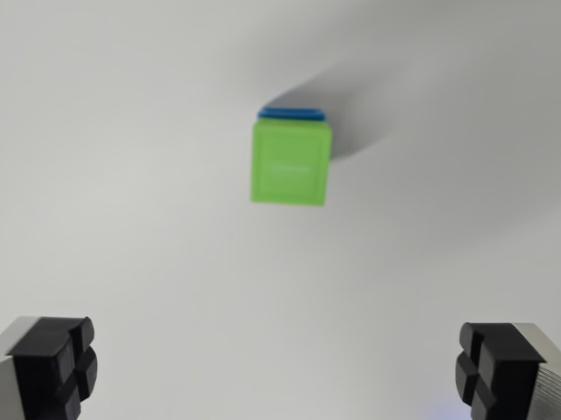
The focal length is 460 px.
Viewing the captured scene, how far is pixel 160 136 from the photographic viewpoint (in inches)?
16.37

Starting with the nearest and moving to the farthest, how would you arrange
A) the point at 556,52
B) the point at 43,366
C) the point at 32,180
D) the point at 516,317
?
the point at 43,366, the point at 556,52, the point at 32,180, the point at 516,317

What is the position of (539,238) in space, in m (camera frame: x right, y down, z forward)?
(0.246, 0.027, 0.437)

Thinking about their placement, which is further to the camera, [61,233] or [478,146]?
[61,233]

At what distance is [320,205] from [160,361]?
0.274 m

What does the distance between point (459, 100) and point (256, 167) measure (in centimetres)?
20.4

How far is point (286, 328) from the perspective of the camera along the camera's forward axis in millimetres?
469

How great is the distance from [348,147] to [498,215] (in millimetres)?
156

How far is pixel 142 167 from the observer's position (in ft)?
1.390

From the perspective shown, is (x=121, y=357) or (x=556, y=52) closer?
(x=556, y=52)

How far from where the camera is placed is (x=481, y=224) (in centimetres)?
43.3

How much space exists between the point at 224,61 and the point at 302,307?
246 mm

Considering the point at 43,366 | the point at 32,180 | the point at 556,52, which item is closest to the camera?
the point at 43,366

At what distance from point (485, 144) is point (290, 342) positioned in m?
0.269

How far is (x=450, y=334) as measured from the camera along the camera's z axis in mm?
468

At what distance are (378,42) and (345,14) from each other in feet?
0.119

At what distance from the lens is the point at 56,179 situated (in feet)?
1.406

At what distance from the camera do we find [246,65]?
15.62 inches

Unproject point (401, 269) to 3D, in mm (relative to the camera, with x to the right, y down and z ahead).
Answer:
(118, 58, 448)

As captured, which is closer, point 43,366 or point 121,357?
point 43,366

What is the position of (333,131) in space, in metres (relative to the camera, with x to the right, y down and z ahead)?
(0.047, -0.070, 0.411)

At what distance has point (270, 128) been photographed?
30.8 centimetres

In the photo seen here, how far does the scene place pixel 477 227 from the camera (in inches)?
17.11
